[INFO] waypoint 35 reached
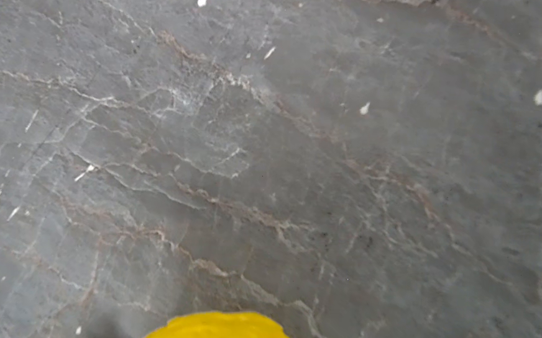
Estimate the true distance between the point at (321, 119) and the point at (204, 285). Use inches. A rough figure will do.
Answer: About 3 in apart.
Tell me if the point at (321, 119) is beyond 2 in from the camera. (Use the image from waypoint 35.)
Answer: yes
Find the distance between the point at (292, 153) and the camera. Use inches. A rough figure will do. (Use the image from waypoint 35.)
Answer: Roughly 6 in.
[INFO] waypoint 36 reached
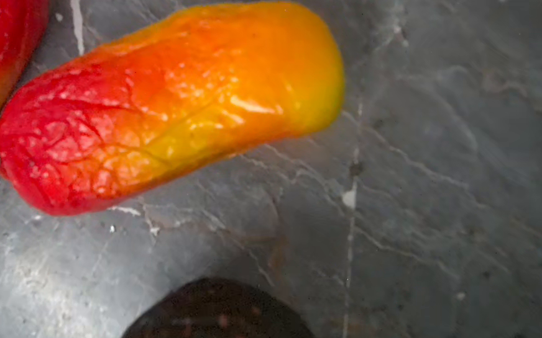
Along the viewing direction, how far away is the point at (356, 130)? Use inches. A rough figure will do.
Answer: 5 in, roughly.
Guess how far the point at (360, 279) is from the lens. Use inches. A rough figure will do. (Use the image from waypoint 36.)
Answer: Estimated at 5 in.
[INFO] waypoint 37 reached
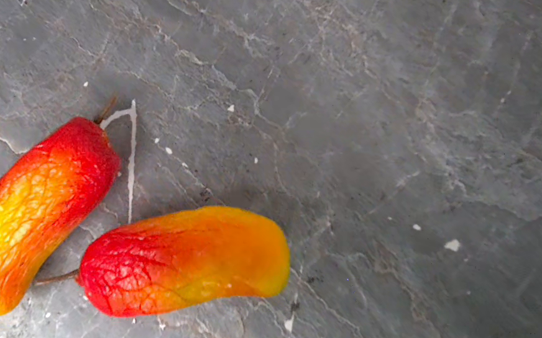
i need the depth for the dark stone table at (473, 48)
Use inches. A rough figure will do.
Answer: 8 in, roughly.
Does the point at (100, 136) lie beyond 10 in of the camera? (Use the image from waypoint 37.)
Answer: no
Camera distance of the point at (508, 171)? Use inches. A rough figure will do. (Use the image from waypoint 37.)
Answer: That's 8 in.
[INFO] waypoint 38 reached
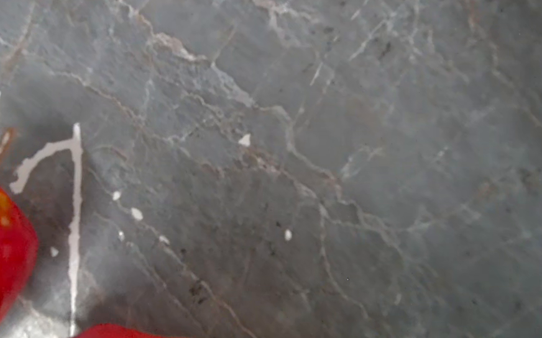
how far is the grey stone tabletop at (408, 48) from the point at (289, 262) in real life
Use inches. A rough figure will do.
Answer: approx 2 in
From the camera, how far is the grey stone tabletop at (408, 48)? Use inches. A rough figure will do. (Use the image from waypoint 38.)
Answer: 4 in from the camera.
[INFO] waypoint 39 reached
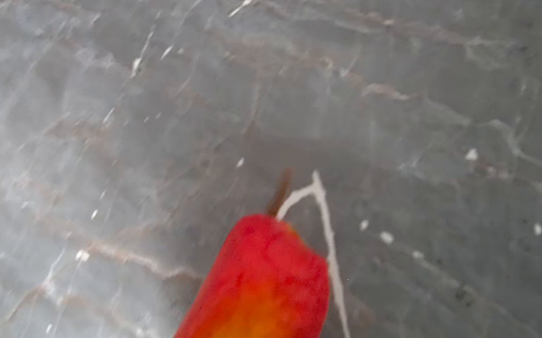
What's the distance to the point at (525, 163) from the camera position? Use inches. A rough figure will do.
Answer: That's 5 in.
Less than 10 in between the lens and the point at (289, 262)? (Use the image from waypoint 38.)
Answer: yes
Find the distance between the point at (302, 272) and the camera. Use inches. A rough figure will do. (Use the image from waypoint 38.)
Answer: About 4 in from the camera.
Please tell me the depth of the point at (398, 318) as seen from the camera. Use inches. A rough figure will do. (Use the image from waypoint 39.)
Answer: It's about 5 in away.
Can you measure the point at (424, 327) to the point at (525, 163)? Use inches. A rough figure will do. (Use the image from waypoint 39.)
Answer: Close to 2 in.
